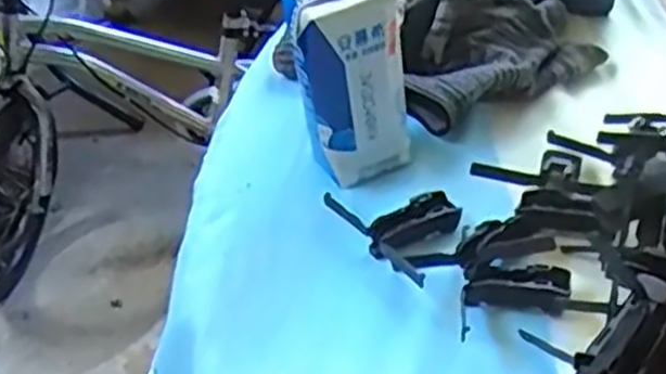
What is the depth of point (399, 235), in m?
0.41
